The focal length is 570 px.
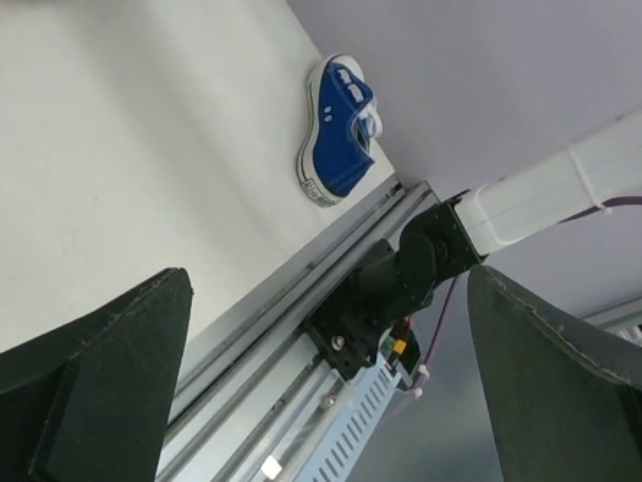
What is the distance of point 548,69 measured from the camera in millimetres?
706

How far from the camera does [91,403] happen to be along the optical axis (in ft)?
0.30

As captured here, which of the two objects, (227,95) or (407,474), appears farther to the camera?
(227,95)

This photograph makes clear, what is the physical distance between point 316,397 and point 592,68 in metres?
0.53

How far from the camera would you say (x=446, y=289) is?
751 mm

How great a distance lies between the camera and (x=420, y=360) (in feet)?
2.05

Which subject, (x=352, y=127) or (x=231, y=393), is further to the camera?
(x=352, y=127)

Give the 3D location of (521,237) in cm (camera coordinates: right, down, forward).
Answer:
(16.6, -0.3, 46.7)

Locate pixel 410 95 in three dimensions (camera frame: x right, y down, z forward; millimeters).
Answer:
(127, -206, 789)

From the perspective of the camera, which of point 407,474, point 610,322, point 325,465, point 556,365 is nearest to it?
point 556,365

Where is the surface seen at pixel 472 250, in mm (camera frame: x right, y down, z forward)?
(129, 8, 483)

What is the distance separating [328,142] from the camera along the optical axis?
1.964 ft

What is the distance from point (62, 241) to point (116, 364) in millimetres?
301

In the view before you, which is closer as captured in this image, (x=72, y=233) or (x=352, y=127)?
(x=72, y=233)

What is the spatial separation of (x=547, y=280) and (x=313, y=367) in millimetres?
495

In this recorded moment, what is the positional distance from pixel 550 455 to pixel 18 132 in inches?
15.29

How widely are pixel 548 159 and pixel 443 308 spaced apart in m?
0.32

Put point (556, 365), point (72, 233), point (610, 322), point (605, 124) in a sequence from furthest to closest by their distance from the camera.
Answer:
point (610, 322)
point (605, 124)
point (72, 233)
point (556, 365)

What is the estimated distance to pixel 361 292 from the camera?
55.2 centimetres

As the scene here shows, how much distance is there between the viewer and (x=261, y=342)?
1.535 feet

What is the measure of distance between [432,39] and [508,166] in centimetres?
20.4

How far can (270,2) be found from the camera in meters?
0.73

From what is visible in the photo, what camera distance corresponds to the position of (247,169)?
549mm
